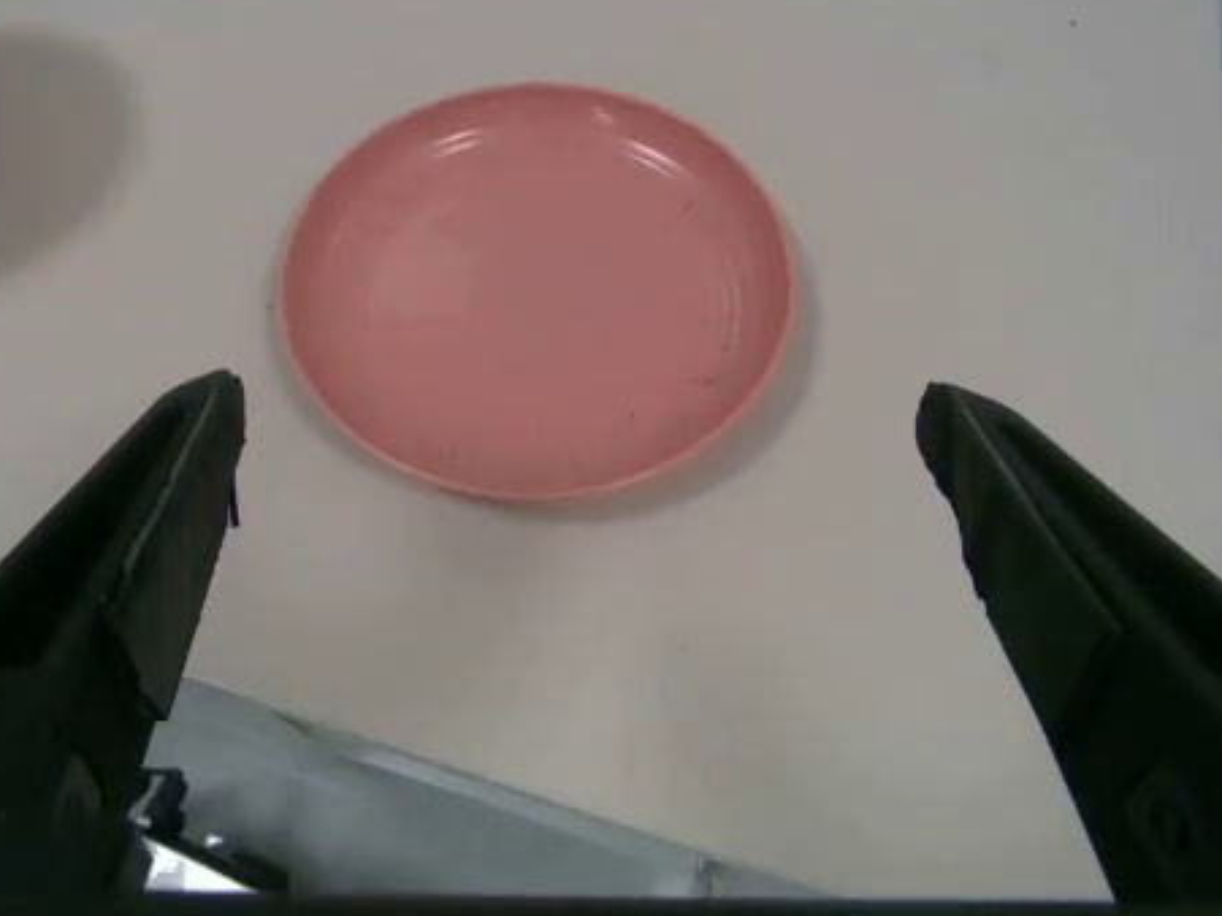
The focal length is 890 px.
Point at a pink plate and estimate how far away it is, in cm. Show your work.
Pixel: (537, 285)
Opposite edges: (277, 292), (789, 292)
Span in the image = 789 - 277 = 512 px
True span: about 18.4 cm
Distance from the camera = focal length * true span / span in the image = 890 * 18.4 / 512 = 32.0 cm
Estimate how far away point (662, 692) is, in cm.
26.9
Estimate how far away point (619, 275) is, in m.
0.35
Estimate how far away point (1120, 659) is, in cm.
8.3
